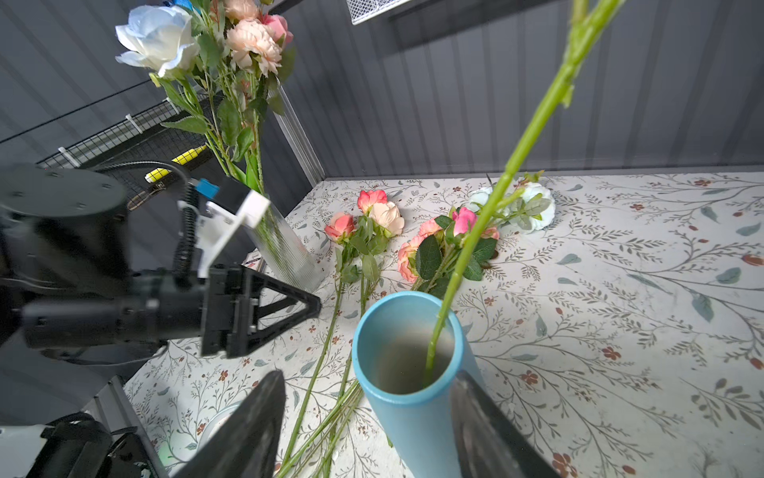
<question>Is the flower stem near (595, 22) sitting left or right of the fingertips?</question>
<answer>Confirmed: right.</answer>
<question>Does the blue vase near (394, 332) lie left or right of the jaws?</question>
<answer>right</answer>
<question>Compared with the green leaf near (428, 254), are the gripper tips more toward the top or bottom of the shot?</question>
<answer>The gripper tips are closer to the bottom edge than the green leaf near (428, 254).</answer>
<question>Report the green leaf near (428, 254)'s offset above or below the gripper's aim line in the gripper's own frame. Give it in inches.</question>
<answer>It's 5.0 inches down in the gripper's frame.</answer>
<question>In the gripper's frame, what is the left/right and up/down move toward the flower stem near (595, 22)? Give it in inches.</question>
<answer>Move 1.9 inches right and 3.9 inches up.</answer>
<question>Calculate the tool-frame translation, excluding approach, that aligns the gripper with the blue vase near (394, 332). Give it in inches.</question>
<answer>Go 0.8 inches right and 2.5 inches down.</answer>
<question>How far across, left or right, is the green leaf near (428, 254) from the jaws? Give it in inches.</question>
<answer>Looks like 3.8 inches right.</answer>
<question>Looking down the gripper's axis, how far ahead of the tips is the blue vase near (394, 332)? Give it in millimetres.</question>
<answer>The blue vase near (394, 332): 84 millimetres.</answer>
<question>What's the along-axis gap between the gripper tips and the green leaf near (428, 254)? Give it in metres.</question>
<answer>0.292 metres.</answer>
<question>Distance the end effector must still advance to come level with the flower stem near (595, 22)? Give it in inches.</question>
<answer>Approximately 0.3 inches.</answer>
